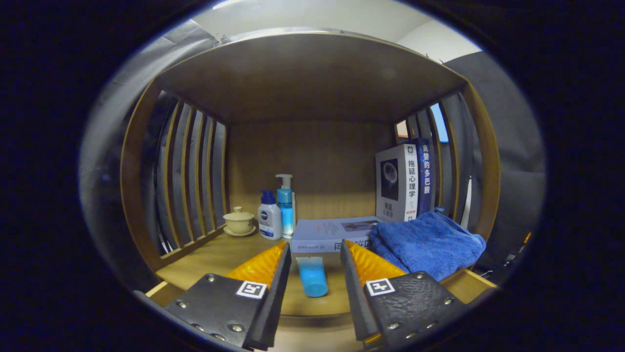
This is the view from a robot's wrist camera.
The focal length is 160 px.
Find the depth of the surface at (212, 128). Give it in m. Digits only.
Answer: 0.337
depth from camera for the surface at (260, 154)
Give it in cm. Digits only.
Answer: 44.7
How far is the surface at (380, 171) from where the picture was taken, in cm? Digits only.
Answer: 42.3
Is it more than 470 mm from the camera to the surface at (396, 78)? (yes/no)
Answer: no
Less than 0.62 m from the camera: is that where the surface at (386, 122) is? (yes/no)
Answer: yes
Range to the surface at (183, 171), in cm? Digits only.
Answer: 23.4
